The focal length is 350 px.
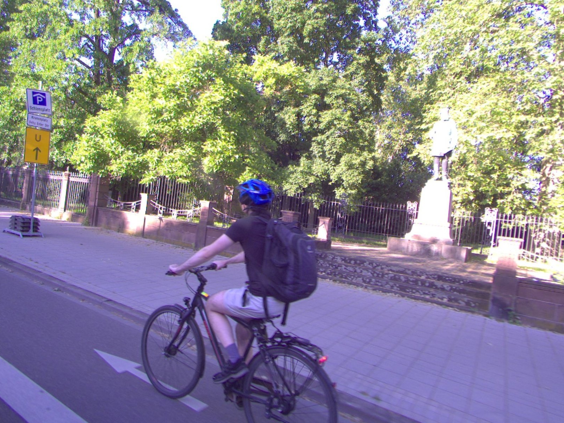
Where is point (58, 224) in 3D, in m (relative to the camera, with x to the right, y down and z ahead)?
(-8.62, 0.48, 13.51)

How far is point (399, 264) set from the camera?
9264 millimetres

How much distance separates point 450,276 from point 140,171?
9.89 metres

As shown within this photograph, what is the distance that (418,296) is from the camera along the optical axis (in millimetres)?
7444

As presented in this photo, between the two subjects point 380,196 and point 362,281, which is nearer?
point 362,281

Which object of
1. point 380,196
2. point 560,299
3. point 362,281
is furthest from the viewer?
point 380,196

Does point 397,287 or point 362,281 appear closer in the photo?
point 397,287

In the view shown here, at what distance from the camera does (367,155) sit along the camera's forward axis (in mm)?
23563

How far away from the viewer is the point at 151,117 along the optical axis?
10.6 meters

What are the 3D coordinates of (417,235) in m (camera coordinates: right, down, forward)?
(5.12, 0.87, 13.07)

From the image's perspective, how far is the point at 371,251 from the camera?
12203 millimetres

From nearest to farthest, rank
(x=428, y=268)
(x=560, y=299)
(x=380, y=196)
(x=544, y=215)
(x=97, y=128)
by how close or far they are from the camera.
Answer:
(x=560, y=299)
(x=428, y=268)
(x=97, y=128)
(x=544, y=215)
(x=380, y=196)

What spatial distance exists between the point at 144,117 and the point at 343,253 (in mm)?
7210

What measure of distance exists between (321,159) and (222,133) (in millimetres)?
15455

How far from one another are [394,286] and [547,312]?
2746 millimetres

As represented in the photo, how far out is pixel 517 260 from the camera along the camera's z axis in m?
6.30

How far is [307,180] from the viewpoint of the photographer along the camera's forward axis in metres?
23.9

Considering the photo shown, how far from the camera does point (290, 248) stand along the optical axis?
7.02ft

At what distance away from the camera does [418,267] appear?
904cm

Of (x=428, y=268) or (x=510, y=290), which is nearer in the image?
(x=510, y=290)

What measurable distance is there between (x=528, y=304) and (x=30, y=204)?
20.1 m

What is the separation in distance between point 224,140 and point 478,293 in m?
7.64

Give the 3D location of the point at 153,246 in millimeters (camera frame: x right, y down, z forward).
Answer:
(-3854, 1014, 10472)
